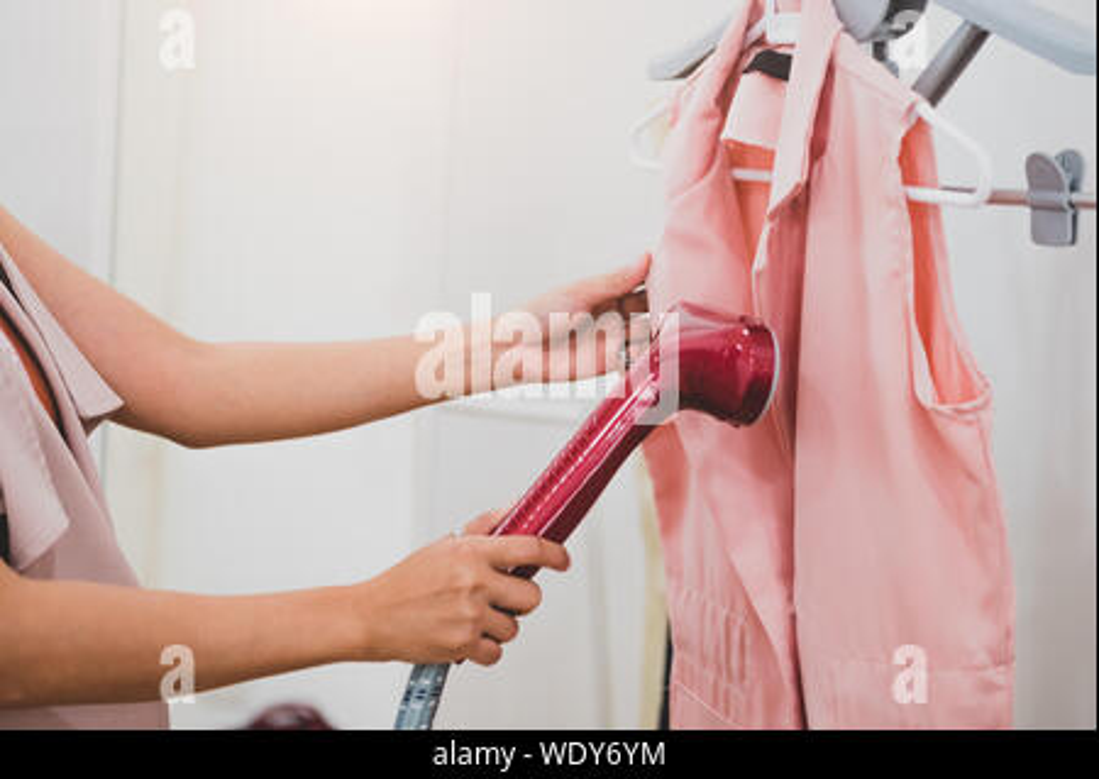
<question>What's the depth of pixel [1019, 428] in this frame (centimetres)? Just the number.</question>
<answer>124.4</answer>
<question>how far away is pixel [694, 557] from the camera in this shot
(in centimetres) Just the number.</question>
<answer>114.4</answer>
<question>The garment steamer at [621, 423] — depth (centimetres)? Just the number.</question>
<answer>98.5</answer>
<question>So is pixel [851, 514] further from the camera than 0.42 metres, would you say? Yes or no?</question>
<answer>yes</answer>
